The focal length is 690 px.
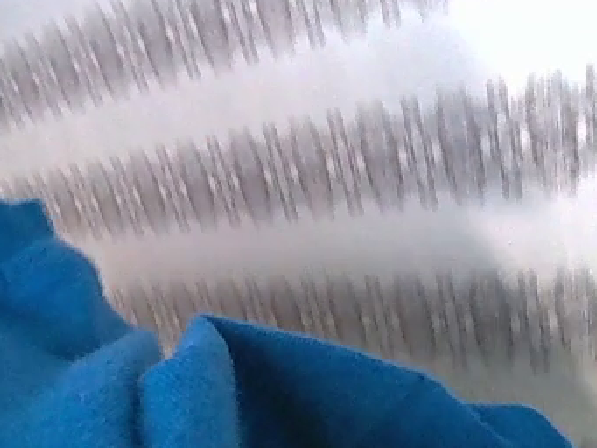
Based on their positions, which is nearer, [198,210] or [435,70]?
[435,70]

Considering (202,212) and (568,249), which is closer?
(568,249)

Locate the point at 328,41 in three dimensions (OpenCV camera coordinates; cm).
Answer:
(2.0, -13.4, 51.7)

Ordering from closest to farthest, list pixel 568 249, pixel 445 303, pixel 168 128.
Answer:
pixel 568 249, pixel 445 303, pixel 168 128

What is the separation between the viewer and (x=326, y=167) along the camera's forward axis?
1.813 feet

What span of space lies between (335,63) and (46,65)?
0.307m

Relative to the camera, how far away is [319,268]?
58.8 cm

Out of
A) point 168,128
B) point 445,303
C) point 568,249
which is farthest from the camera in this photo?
point 168,128

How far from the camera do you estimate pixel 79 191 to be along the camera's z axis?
695 millimetres

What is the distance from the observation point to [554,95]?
1.504ft

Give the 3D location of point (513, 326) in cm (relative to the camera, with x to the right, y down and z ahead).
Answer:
(15.6, 7.6, 52.4)

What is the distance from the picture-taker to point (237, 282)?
0.637m

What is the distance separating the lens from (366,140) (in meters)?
0.529

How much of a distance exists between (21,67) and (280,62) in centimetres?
29.8

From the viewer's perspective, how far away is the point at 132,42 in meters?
0.600

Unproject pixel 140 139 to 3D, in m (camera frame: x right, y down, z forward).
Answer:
(-0.147, -0.079, 0.633)

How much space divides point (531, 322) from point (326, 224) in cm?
17.0

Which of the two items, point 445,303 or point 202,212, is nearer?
point 445,303

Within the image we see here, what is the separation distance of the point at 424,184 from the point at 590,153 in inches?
4.36

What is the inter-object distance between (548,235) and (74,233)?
0.469 metres

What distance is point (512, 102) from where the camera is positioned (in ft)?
1.548

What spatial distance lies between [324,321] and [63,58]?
1.143 feet

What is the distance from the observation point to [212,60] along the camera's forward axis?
1.866 feet
